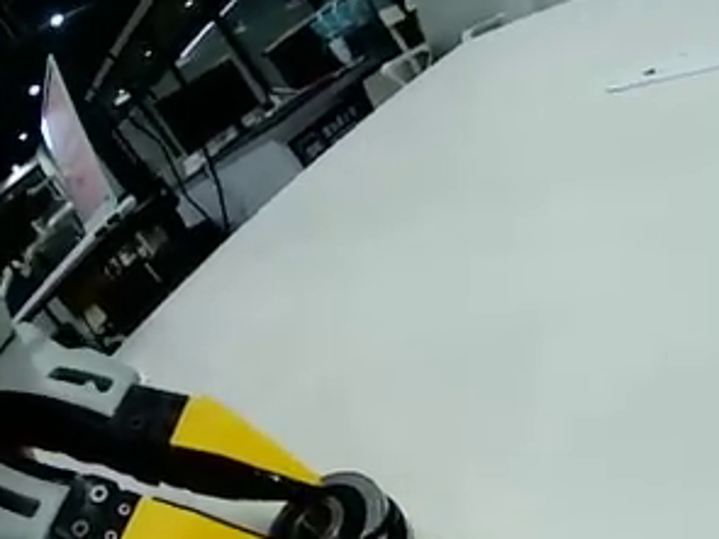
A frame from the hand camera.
distance from camera to the surface at <291, 137>?
A) 2.066 m
B) 3.332 m
Answer:
A)
What depth does the camera see the surface at <566, 67> at?
A) 0.449 m
B) 1.106 m
C) 0.705 m
D) 1.737 m
Answer:
A)
In this picture, how far from the camera is the surface at <447, 379>?
A) 0.373 m
B) 0.186 m
Answer:
B)
The surface at <615, 169> is how far from the camera?
A) 0.693 m
B) 0.408 m
C) 0.241 m
Answer:
C)
